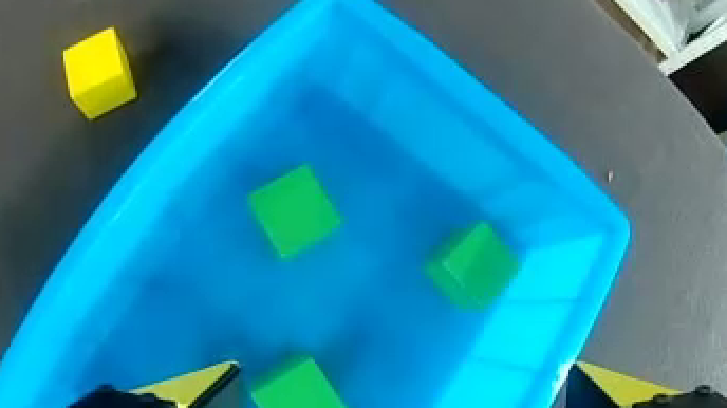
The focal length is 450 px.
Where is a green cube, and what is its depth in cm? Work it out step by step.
Pixel: (296, 208)
Endpoints: (275, 178), (313, 246)
Size in pixels = sqrt((313 - 275)^2 + (246 - 178)^2) = 78 px
Actual size: about 3.2 cm
Depth = focal length * actual size / size in pixels = 450 * 3.2 / 78 = 18.5 cm
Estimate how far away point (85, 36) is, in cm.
18.7
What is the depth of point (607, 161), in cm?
27.4
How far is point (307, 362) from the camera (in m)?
0.16
